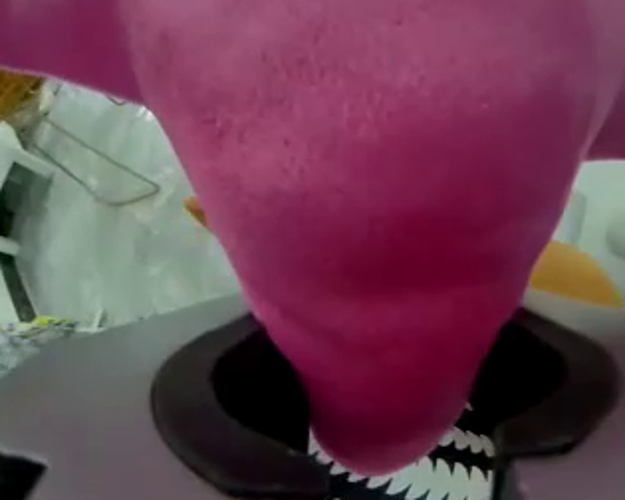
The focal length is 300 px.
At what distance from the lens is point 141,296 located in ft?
2.89

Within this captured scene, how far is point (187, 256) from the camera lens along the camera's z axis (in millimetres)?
840

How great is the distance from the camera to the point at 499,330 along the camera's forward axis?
6.7cm

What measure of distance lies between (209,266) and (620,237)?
979mm

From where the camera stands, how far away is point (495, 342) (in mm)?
70

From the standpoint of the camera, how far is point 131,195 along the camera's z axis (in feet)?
3.17

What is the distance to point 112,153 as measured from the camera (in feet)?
3.47

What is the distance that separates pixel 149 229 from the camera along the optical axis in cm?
90.7

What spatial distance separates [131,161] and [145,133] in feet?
0.36

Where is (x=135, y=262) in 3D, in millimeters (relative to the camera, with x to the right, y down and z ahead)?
(-524, 63, 909)

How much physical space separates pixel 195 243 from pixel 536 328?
2.811 feet

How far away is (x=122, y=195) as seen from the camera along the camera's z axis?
38.81 inches

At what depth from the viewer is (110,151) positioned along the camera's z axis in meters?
1.07

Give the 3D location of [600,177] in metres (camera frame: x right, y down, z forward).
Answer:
(0.650, -0.113, 0.482)

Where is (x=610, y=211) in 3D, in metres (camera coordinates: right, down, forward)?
(0.647, -0.029, 0.472)
